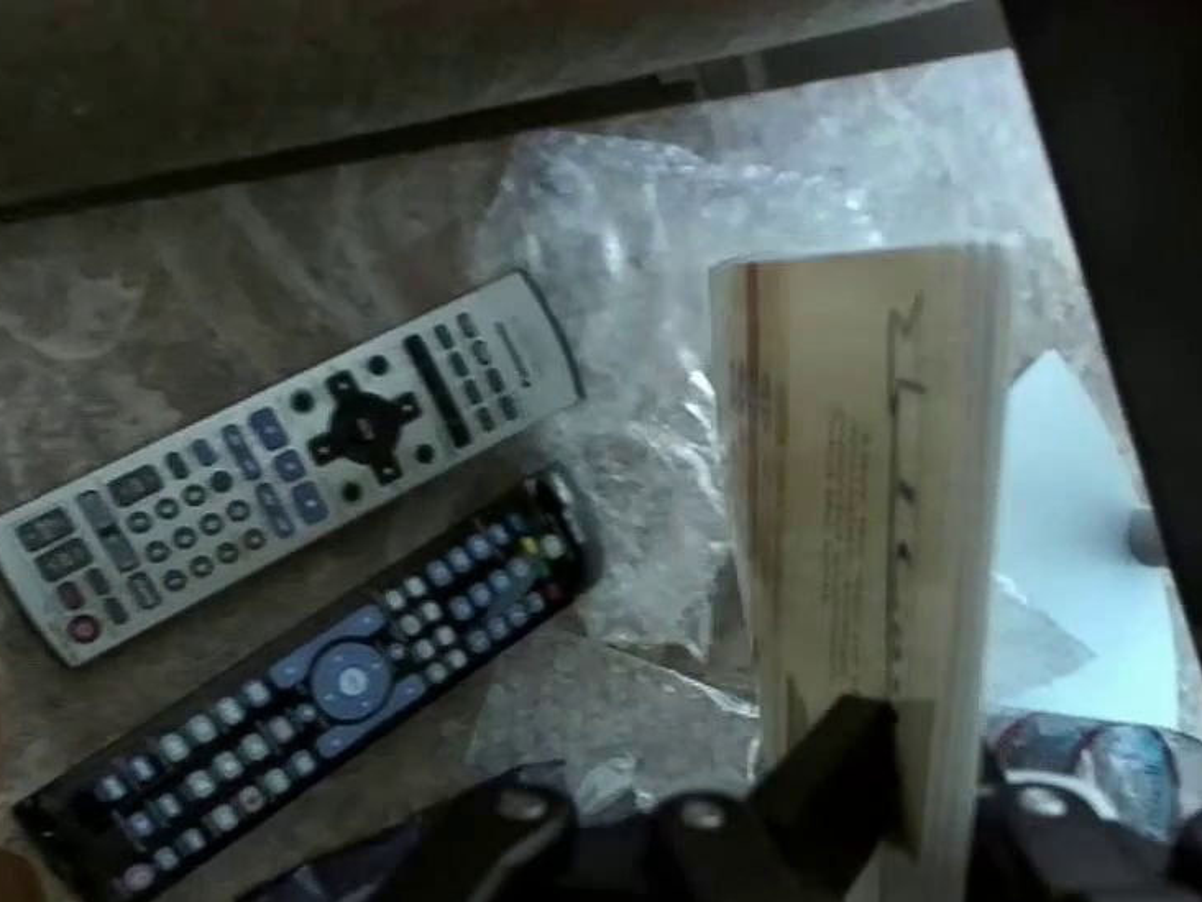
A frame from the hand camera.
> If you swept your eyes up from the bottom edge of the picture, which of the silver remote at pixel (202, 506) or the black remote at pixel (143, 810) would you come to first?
The black remote.
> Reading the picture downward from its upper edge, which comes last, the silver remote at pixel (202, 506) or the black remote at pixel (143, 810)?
The black remote.
